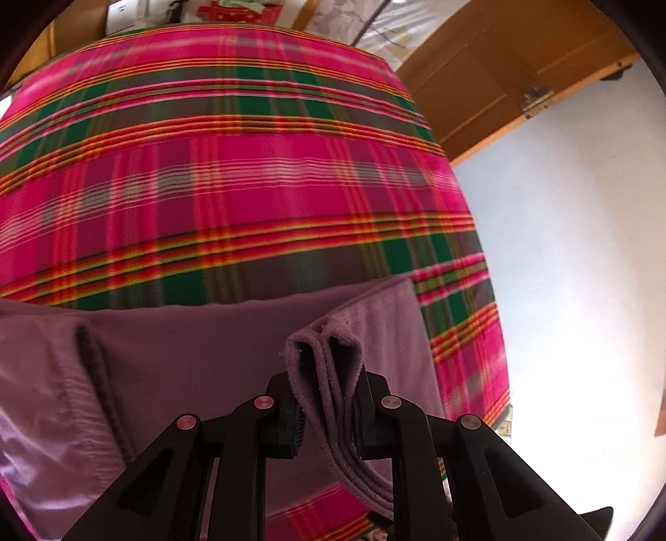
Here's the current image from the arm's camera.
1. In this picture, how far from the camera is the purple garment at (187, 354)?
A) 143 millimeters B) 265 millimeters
A)
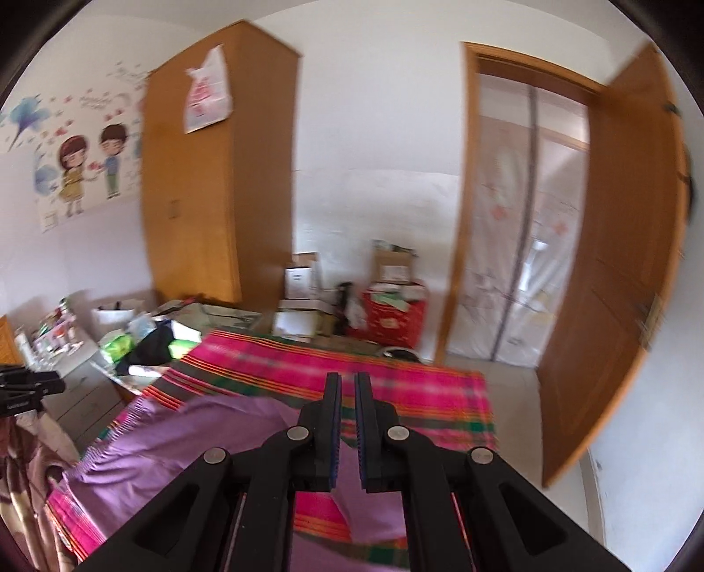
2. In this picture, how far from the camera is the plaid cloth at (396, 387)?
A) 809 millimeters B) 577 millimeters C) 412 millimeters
B)
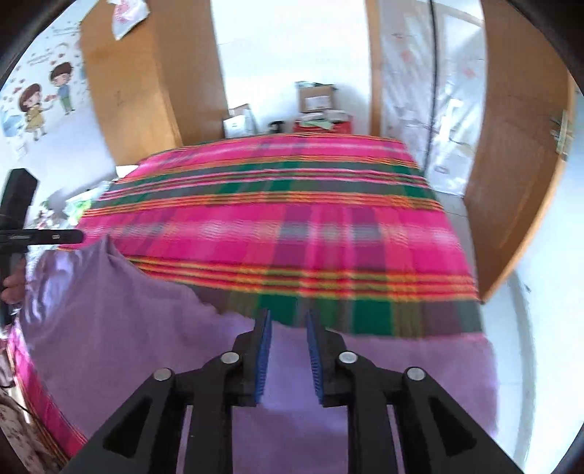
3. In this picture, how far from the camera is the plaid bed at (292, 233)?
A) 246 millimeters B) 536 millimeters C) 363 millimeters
A)
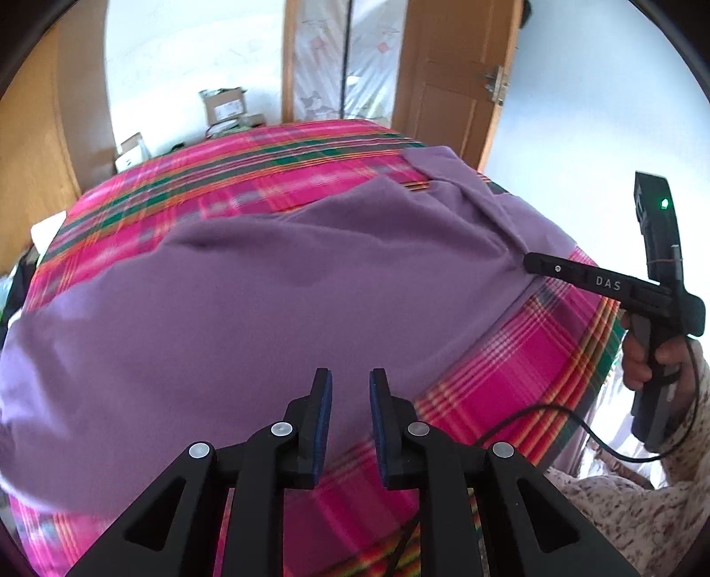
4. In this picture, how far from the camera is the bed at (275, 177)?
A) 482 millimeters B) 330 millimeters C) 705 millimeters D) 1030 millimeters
B)
